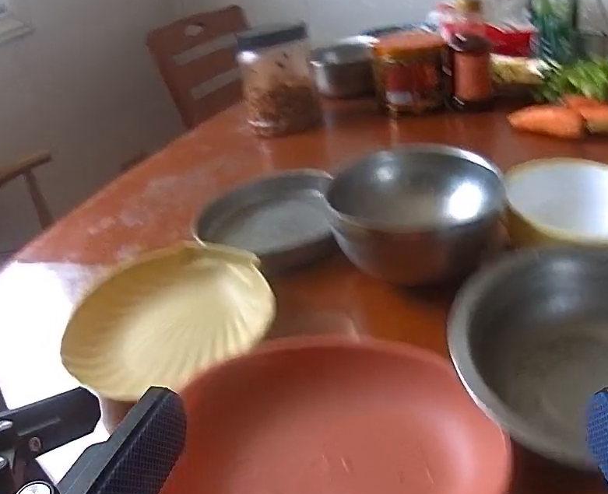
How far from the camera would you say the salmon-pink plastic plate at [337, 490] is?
Its depth is about 19.0 cm.
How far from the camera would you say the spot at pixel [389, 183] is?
Its depth is about 33.6 cm.
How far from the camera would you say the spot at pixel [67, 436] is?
Its depth is about 15.2 cm.
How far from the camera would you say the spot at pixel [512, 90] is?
Its depth is about 60.0 cm.
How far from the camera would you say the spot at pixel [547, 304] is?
Its depth is about 23.6 cm.
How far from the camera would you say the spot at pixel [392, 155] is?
Its depth is about 34.1 cm.
